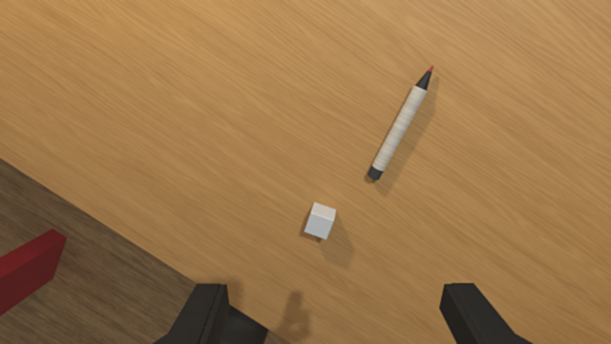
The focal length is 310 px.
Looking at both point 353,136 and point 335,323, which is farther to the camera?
point 335,323

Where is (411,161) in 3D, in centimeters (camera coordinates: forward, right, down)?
(35.0, 12.2, -1.3)

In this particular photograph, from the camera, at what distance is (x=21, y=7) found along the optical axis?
370mm

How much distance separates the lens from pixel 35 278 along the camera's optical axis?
1.52 metres

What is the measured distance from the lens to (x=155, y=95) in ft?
1.24

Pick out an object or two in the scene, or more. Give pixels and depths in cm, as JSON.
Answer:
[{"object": "cube", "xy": [320, 221], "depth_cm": 36.6}, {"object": "marker", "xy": [400, 126], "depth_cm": 32.5}]

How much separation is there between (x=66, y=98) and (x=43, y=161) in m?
0.11

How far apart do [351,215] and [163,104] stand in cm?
27.3

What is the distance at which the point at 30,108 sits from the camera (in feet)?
1.37

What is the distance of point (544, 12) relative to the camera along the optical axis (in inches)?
11.08

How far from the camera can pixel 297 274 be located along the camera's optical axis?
0.44m

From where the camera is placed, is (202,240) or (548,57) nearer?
(548,57)

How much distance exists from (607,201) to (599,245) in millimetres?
55

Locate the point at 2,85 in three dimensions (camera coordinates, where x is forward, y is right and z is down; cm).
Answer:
(41.4, -41.0, -11.7)

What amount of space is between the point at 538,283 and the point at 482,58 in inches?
11.04

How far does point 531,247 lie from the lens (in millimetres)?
361

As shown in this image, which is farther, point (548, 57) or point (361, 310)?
point (361, 310)

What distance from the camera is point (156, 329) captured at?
168.0 centimetres
